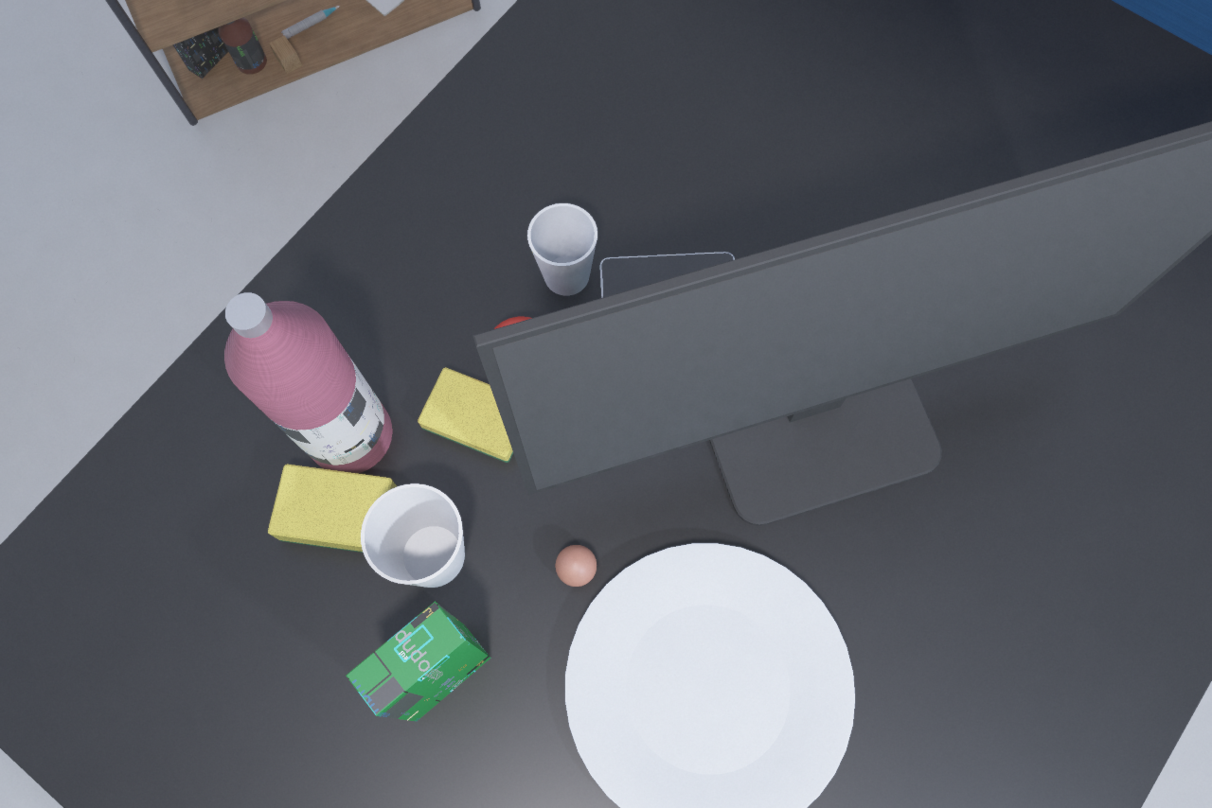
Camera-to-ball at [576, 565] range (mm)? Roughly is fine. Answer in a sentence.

The ball at [576, 565] has a depth from the camera of 967 mm.

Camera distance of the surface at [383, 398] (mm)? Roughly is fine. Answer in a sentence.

The estimated depth of the surface at [383, 398] from the camera is 1064 mm.

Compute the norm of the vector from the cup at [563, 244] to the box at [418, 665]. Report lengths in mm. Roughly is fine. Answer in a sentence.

The distance from the cup at [563, 244] to the box at [418, 665] is 481 mm.

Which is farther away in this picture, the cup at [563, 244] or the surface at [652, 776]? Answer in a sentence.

Given the cup at [563, 244] and the surface at [652, 776], the farther one from the lens is the cup at [563, 244].

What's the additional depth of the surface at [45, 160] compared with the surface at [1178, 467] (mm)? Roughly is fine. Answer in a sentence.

From the viewpoint, the surface at [45, 160] is farther than the surface at [1178, 467] by approximately 977 mm.

